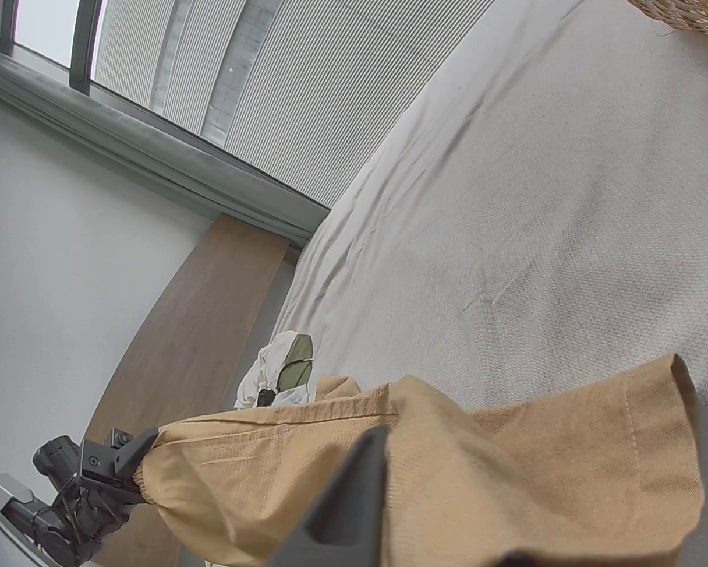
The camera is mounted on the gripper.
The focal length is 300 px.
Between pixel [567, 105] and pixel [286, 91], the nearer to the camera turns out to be pixel [567, 105].
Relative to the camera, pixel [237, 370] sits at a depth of 43.0in.
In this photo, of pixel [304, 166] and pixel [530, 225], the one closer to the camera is pixel [530, 225].
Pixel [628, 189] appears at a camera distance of 5.1in.
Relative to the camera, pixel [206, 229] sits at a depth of 58.5in.
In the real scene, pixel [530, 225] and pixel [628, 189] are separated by 3.1in, point to point.
